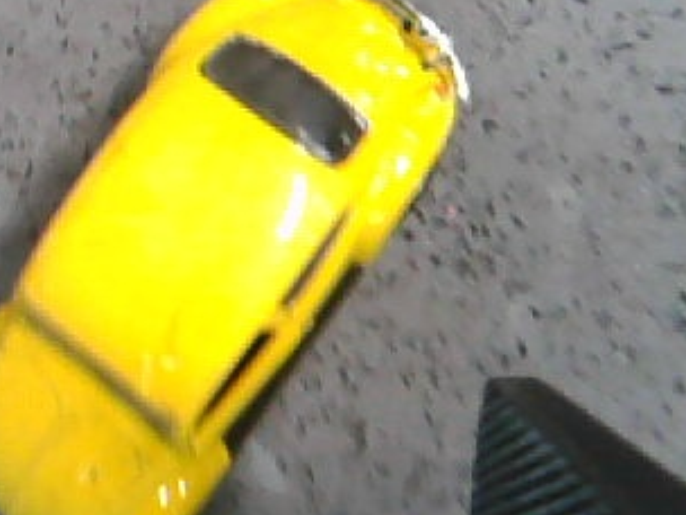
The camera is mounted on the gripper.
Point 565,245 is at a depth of 19.6 cm.
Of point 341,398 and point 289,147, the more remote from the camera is point 341,398.
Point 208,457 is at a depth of 18.1 cm.
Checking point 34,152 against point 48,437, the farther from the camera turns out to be point 34,152.
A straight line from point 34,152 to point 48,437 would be 6.0 cm long.
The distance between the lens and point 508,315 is 19.8 cm.
